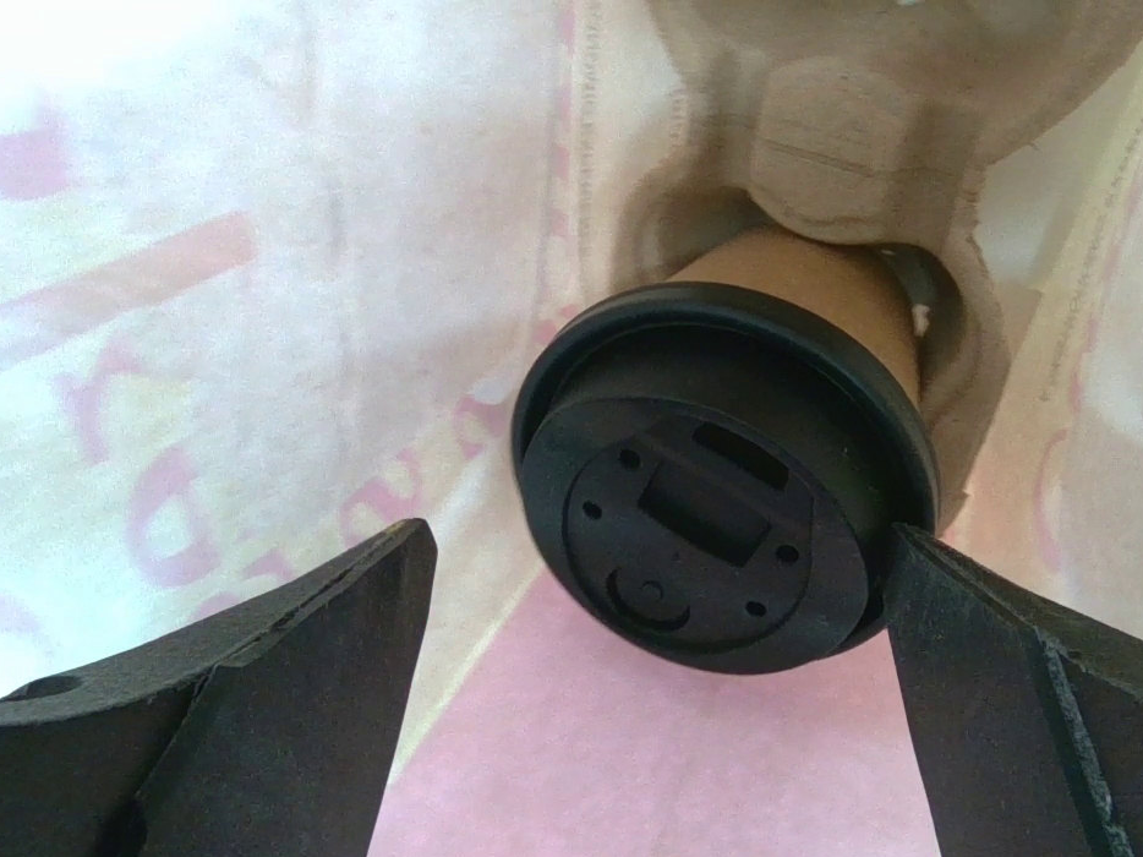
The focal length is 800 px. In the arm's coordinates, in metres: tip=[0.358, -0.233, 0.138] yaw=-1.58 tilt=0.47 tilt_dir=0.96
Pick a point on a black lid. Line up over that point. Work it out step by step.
Black lid: at (725, 454)
Where the gripper would land: (678, 517)
Error right in the picture ≈ 0.008 m
Error up in the picture ≈ 0.016 m
Picture right, in the arm's axes = (cos(yaw), sin(yaw)) = (cos(-1.58), sin(-1.58)) = (-0.009, -1.000)
Picture up, in the arm's axes = (-sin(yaw), cos(yaw)) = (1.000, -0.009)
Move = error right × picture right + error up × picture up = 0.008 × (-0.009, -1.000) + 0.016 × (1.000, -0.009) = (0.016, -0.008) m
Target = tip + move = (0.358, -0.233) + (0.016, -0.008) = (0.374, -0.241) m
Distance to move = √(0.016² + (-0.008)²) = 0.018 m
Lined up before the move (within 0.02 m)? 0.018 < 0.02, so yes
